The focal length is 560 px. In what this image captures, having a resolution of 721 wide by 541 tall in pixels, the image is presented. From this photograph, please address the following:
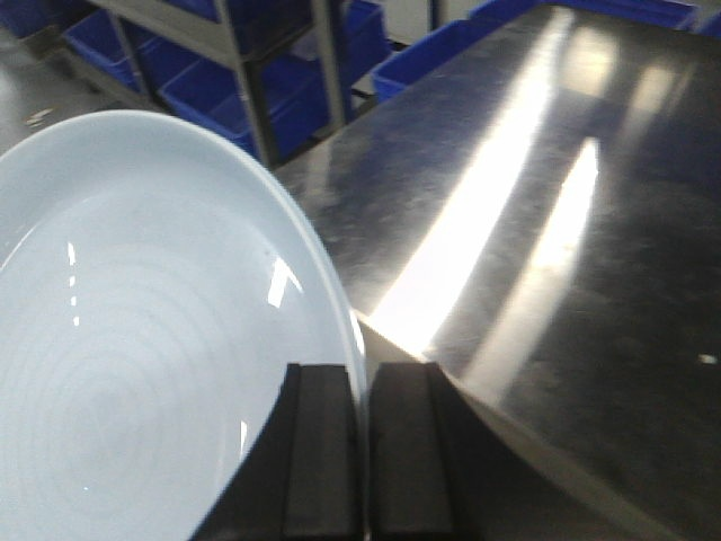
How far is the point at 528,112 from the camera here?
58.6 centimetres

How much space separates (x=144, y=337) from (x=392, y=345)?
229mm

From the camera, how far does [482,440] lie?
0.09m

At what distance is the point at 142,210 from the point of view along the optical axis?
0.601 feet

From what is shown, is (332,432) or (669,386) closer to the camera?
(332,432)

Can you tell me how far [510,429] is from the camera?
0.33 metres

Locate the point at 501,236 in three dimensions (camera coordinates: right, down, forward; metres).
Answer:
(0.113, -0.013, 0.453)

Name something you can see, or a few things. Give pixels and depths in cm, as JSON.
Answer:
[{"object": "bench", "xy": [542, 224], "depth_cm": 46.2}]

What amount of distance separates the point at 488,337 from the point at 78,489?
0.27 meters

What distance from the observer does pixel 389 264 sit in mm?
441

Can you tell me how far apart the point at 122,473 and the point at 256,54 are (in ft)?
3.99

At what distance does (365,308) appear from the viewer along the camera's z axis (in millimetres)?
408

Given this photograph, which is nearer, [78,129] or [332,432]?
[332,432]

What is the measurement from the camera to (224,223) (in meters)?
0.17

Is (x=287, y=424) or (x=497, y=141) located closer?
(x=287, y=424)

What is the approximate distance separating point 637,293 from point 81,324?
1.187ft

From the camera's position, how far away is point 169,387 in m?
0.17

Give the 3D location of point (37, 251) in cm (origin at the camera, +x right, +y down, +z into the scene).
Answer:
(-11.1, 0.0, 19.4)
